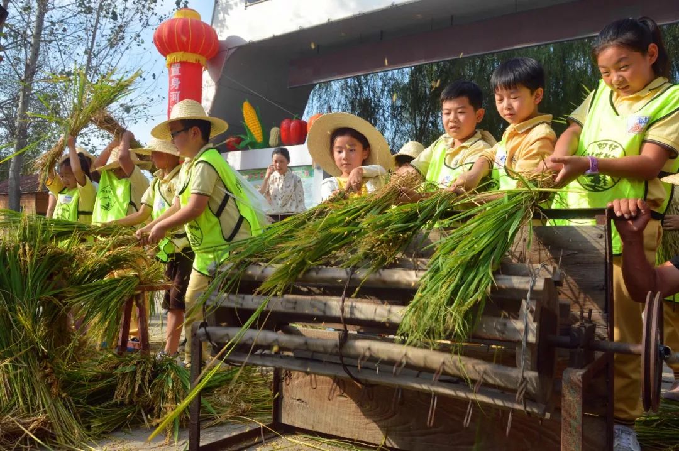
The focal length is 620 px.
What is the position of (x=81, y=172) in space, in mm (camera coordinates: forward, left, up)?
(5738, 2401, 494)

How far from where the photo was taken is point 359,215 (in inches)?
87.6

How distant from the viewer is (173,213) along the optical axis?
3986 mm

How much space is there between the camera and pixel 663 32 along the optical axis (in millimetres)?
6938

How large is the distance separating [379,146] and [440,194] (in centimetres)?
180

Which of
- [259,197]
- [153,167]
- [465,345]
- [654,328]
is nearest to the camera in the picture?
[654,328]

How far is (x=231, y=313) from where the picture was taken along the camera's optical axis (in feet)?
8.18

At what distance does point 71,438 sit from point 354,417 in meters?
1.38

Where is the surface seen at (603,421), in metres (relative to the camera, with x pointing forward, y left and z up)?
(1.99, -0.85, -0.63)

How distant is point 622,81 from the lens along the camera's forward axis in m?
2.48

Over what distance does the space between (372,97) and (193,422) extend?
24.2ft

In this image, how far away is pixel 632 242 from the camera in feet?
6.92

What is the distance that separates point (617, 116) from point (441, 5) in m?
5.75

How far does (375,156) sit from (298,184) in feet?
9.66

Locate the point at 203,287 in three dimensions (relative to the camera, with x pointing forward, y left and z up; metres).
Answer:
(3.96, 0.87, -0.40)

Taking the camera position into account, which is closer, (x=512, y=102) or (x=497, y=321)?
(x=497, y=321)

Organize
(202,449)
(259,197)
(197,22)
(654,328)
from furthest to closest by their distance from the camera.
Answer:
(197,22)
(259,197)
(202,449)
(654,328)

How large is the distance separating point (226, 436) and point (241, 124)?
836cm

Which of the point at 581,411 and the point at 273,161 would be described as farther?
the point at 273,161

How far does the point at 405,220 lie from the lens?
6.87 ft

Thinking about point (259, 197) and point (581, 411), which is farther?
point (259, 197)

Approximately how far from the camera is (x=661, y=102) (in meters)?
2.40

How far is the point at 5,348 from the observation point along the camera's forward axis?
9.85 ft
